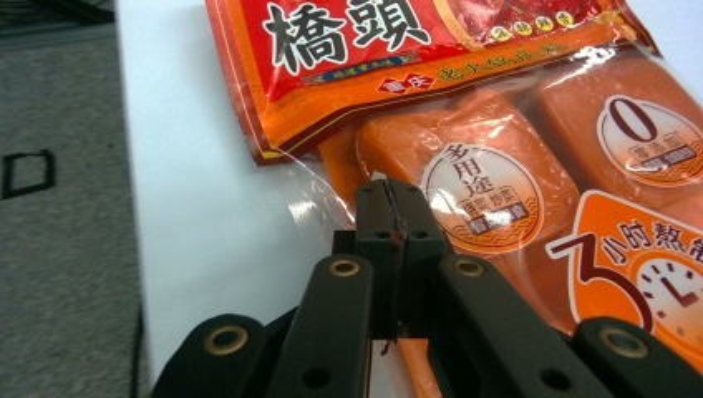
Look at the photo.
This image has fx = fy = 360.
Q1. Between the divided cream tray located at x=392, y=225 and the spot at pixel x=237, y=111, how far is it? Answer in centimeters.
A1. I can't see the divided cream tray here.

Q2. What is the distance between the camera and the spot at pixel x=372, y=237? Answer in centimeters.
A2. Roughly 7.4 centimeters.

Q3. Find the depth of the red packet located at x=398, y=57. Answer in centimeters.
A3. Roughly 13.7 centimeters.

